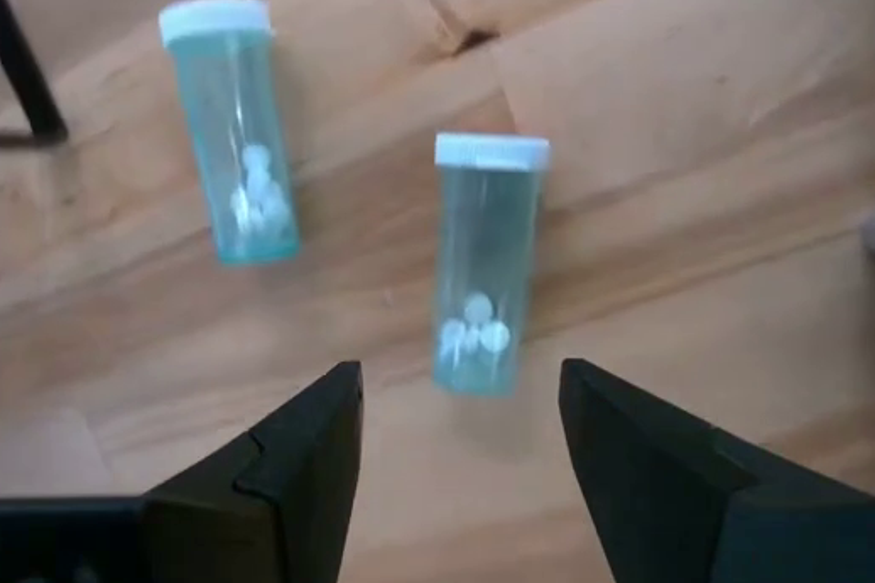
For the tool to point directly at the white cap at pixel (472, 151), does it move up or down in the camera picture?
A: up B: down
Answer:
A
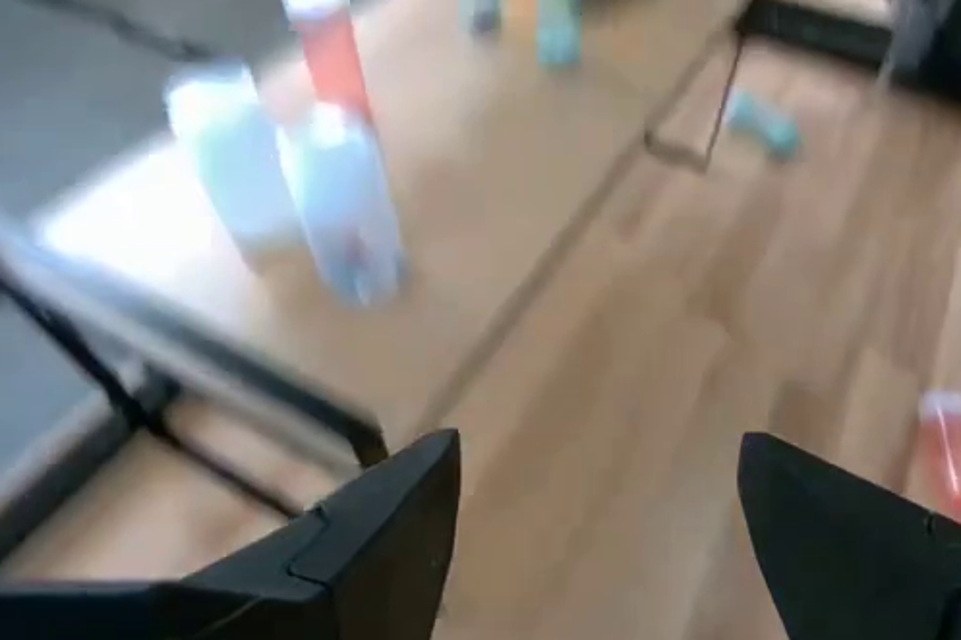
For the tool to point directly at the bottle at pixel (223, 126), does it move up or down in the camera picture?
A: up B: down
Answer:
A
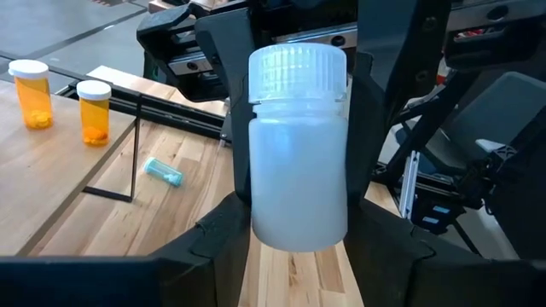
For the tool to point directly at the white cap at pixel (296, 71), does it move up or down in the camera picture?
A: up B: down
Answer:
A
